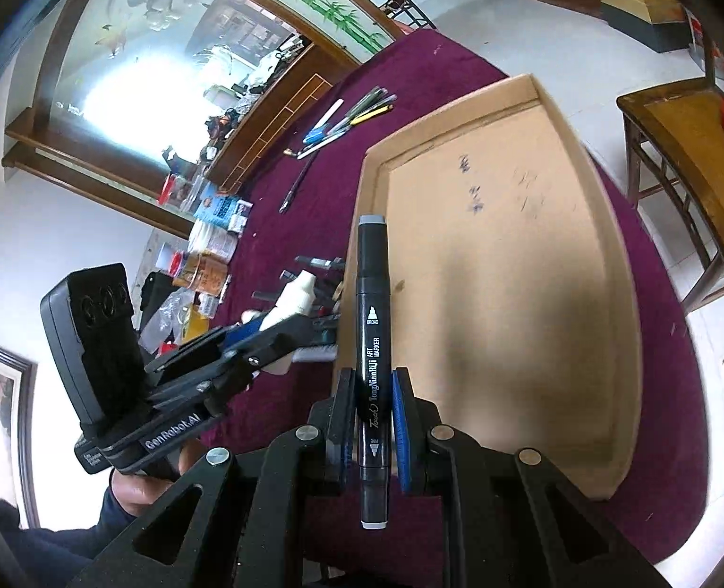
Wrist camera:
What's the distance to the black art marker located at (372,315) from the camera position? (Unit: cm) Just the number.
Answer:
11.9
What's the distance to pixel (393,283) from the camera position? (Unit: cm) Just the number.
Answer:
26.5
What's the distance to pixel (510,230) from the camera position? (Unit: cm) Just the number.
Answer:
19.0
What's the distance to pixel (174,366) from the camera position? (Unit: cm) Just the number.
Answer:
16.5
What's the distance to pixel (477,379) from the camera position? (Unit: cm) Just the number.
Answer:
17.8
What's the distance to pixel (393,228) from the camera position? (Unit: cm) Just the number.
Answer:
28.7
